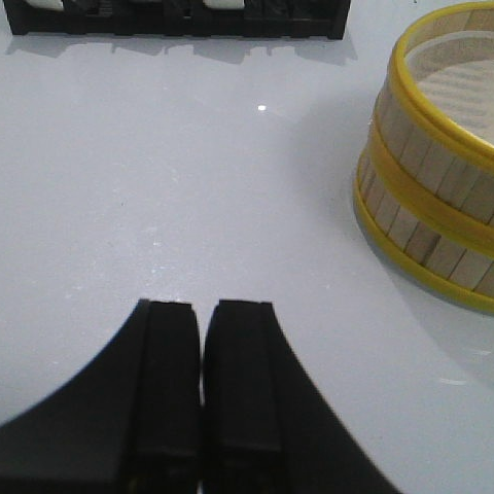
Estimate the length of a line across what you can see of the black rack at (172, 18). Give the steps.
Actual size ≈ 40.0 cm
Opposite edges: (8, 19), (346, 19)
Apparent size = 346 - 8 = 338 px
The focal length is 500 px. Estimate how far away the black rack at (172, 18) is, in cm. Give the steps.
Distance = focal length × actual size / apparent size = 500 × 40.0 / 338 = 59.2 cm
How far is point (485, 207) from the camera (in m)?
0.314
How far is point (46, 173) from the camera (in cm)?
45.7
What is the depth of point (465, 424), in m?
0.315
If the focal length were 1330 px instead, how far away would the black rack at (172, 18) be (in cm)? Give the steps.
Distance = focal length × actual size / apparent size = 1330 × 40.0 / 338 = 157.4 cm
